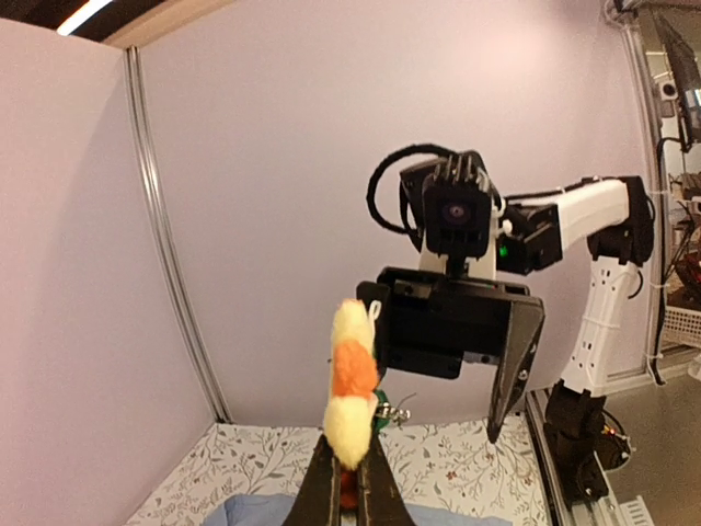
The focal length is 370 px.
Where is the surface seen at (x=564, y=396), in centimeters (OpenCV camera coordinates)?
(31.2, 19.8, 44.9)

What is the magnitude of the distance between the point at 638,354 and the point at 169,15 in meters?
2.932

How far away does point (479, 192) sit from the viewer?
176 mm

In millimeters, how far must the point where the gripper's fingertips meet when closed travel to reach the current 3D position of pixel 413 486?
553

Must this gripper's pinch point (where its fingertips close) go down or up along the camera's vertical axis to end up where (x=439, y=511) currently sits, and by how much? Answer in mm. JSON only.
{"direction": "down", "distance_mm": 326}

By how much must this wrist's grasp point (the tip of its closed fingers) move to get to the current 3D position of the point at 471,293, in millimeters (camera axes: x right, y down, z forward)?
(73, -31, 118)

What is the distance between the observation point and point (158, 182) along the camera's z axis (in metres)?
0.776

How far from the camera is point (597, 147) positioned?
553 millimetres

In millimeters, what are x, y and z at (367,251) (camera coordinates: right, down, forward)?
(38, -12, 701)

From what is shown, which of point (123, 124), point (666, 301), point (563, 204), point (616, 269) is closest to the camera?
point (563, 204)

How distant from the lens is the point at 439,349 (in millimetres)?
235

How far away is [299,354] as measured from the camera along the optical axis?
78.8 centimetres

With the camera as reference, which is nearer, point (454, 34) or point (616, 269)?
point (616, 269)

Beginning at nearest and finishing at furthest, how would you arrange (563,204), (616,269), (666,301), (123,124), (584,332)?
(563,204) < (616,269) < (584,332) < (666,301) < (123,124)

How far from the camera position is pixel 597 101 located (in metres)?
0.533

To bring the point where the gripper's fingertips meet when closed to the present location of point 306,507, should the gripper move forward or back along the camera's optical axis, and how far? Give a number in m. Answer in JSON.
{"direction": "back", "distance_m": 0.034}

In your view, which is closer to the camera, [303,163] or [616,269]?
[616,269]

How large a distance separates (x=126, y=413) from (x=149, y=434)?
0.256 ft

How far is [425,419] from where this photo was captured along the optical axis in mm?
720

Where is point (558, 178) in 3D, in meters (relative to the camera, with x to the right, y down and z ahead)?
(0.377, -0.143, 0.586)

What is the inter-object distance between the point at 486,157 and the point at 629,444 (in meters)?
0.563

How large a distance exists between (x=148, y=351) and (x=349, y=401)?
0.768m

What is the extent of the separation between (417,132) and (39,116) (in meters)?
0.696

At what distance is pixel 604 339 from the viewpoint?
0.417 metres

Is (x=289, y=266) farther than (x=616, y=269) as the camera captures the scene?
Yes

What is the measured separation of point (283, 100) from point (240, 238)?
0.295m

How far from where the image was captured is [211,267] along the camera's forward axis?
2.599 feet
